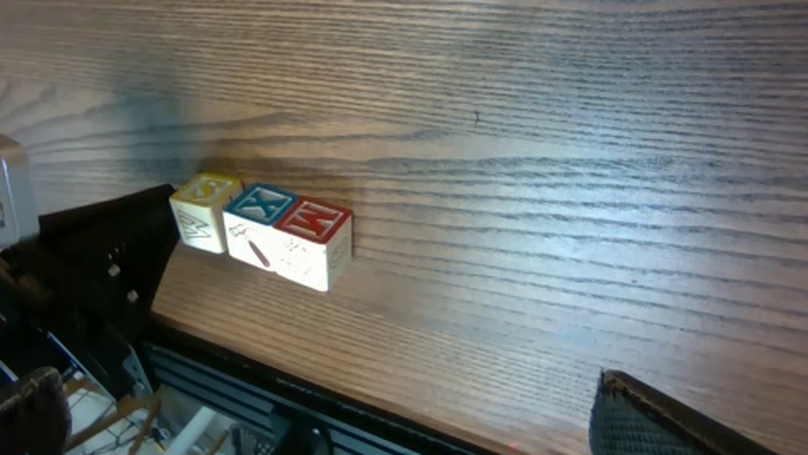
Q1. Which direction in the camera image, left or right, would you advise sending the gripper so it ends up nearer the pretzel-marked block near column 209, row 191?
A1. Left

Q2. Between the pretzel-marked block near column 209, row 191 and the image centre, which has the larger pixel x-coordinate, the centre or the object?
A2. The centre

